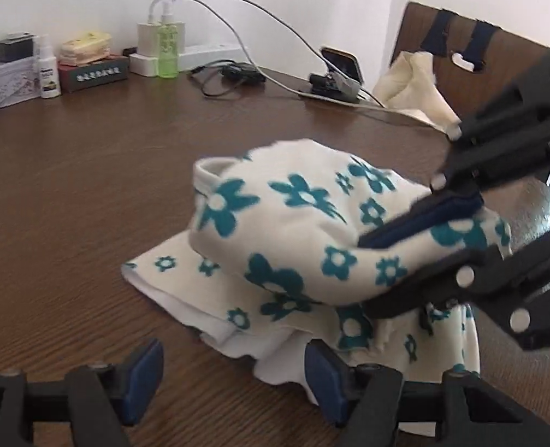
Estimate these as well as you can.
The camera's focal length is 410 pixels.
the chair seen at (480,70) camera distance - 31in.
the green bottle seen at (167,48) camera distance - 23in.
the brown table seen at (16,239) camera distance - 9in.
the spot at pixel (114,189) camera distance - 12in.
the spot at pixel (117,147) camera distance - 15in.
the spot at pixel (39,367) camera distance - 6in.
